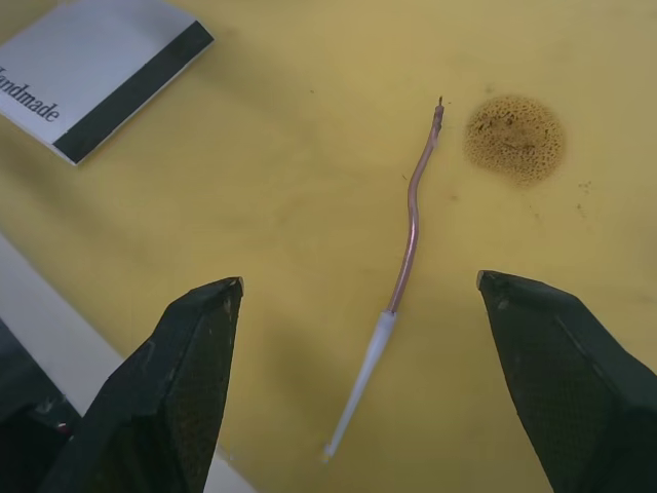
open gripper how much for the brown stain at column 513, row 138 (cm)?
3.7cm
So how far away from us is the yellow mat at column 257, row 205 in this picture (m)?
0.150m
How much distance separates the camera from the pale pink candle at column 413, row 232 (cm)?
14.2cm
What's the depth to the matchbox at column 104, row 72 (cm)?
17.2cm
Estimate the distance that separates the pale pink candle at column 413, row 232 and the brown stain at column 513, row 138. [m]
0.057m
